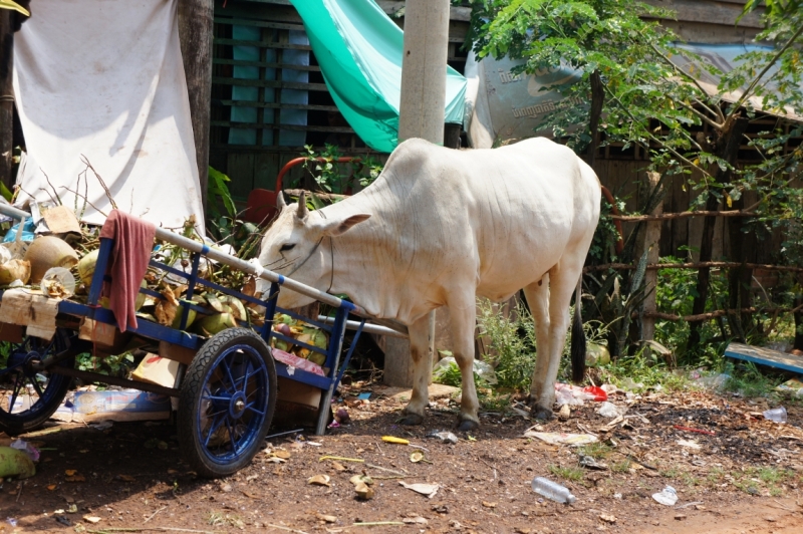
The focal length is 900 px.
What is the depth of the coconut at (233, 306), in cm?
458.2
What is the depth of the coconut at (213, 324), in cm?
440.2
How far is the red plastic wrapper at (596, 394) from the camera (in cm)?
685.7
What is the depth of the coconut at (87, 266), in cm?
392.8
